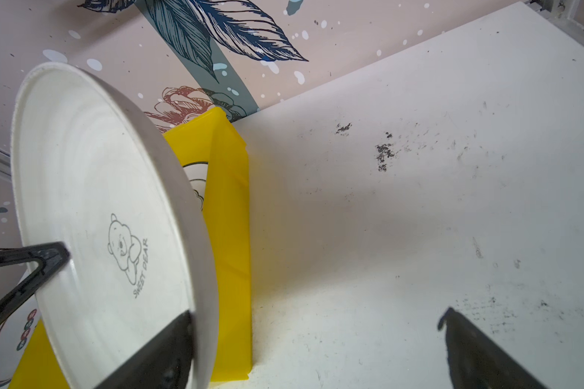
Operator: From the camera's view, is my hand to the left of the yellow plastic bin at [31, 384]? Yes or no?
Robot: No.
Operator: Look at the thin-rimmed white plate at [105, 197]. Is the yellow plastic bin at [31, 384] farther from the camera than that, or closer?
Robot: farther
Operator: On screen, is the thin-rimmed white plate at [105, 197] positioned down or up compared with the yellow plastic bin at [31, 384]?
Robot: up
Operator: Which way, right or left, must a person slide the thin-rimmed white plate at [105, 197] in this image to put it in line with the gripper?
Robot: right
